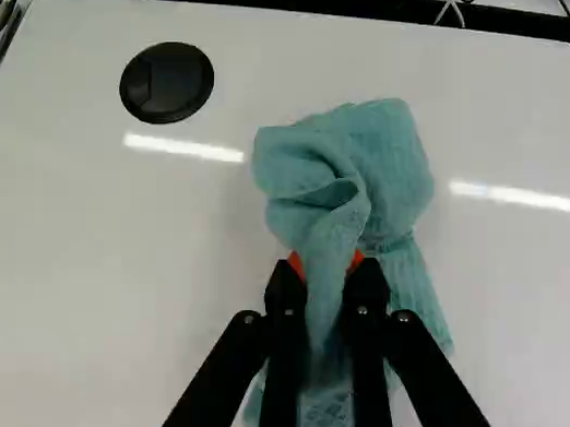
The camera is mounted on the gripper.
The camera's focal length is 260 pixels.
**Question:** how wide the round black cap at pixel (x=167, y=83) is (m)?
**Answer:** Approximately 0.089 m.

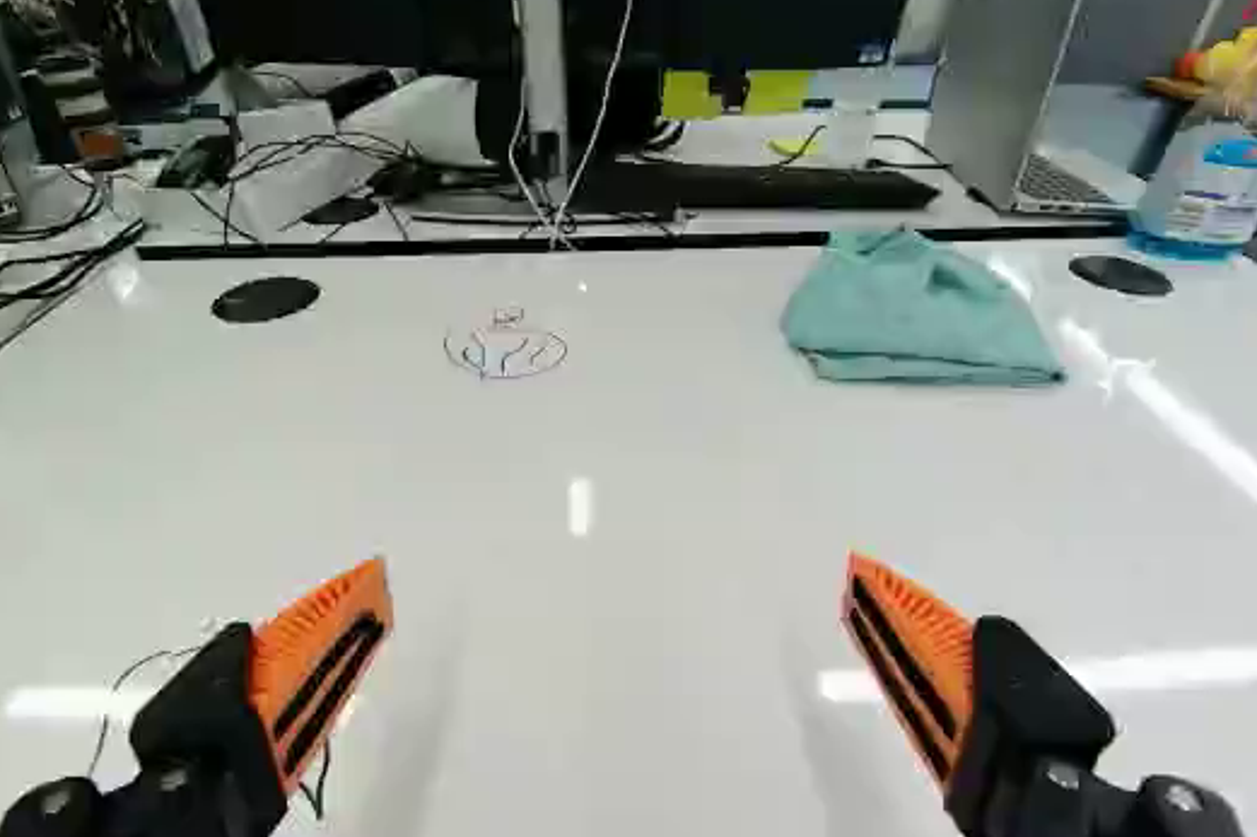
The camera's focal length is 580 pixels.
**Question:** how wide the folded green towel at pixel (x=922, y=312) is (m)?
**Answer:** Approximately 0.195 m.

